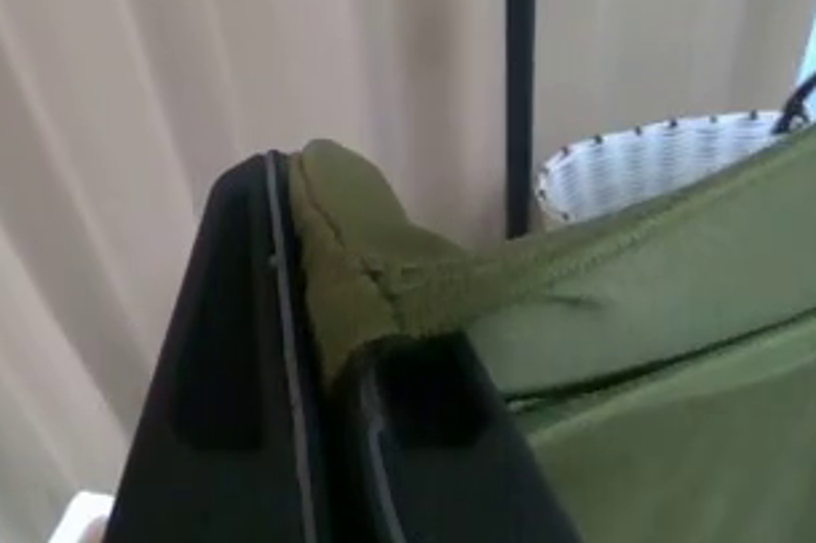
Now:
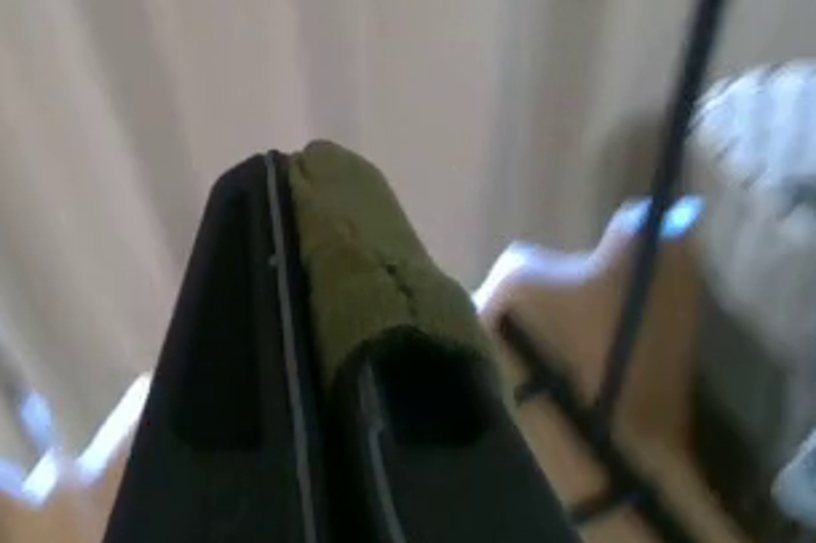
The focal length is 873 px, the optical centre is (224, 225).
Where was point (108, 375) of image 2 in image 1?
[48, 497]
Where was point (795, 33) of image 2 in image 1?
[634, 88]
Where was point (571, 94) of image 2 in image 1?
[442, 169]
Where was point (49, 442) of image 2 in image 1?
out of view
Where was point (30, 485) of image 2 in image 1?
out of view
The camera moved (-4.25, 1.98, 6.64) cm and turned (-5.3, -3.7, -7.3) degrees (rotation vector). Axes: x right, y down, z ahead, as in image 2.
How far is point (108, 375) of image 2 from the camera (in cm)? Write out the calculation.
In image 1: (48, 497)
Lens distortion: small
Without the rotation = (48, 497) rotated by (5.3, 3.7, 7.3) degrees = (82, 388)
Shift in x = 82 - 108 = -26 px
Pixels from centre = 82 - 224 = -142 px
Depth = (focal length * move right - pixels from centre * move ahead) / shift = (873 * (-4.25) - (-142) * 6.64) / (-26) = (-3710.25 - (-942.88)) / (-26) = -2767.37 / (-26) = 106.4 cm
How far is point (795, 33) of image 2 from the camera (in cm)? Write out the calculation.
In image 1: (634, 88)
Lens distortion: too large to triangulate
Depth: about 104.3 cm
